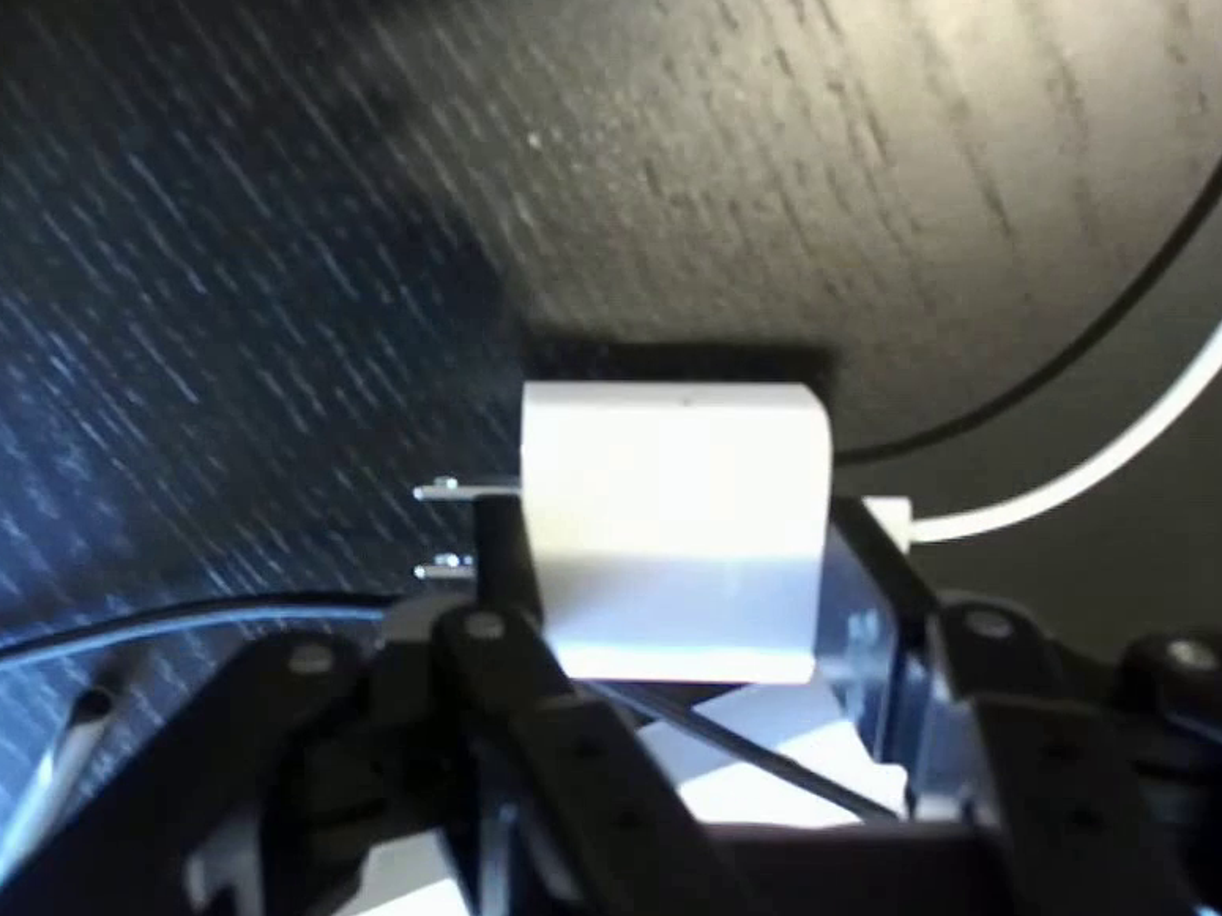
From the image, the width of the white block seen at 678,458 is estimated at 1.6 inches.
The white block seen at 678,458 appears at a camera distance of 6.2 inches.
